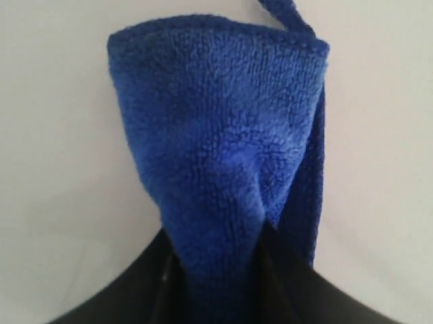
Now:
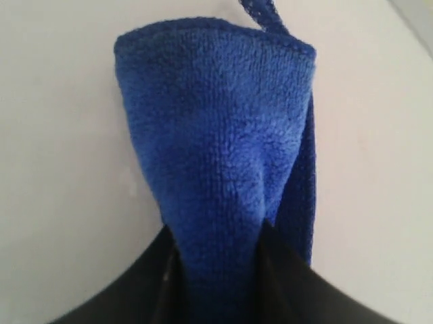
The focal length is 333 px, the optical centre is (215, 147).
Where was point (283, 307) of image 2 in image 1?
on the gripper
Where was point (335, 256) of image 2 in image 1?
[364, 175]
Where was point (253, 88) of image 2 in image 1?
moved
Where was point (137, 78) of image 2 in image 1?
moved
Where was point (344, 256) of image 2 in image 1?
[375, 176]
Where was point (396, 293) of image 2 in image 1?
[431, 223]
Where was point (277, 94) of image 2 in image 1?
moved
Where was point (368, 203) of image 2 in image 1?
[412, 120]
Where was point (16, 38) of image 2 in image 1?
out of view
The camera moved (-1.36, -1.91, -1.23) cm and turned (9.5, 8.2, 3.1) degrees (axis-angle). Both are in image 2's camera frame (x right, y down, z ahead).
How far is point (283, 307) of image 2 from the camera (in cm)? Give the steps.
Same point in image 1: it moves with the camera, so can't triangulate
Depth ≈ 6.8 cm
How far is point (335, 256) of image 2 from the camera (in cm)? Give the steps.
Same point in image 1: (364, 175)
Lens distortion: small
With the camera's turn undone = (364, 175) rotated by (-9.5, -8.2, -3.1) degrees = (316, 222)
Shift in y = 222 - 256 = -34 px
Pixels from centre = 222 - 147 = 75 px
Depth = (focal length × move down - pixels from centre × move ahead) / shift = (333 × (-1.91) - 75 × (-1.23)) / (-34) = (-636.03 - (-92.25)) / (-34) = -543.78 / (-34) = 16.0 cm
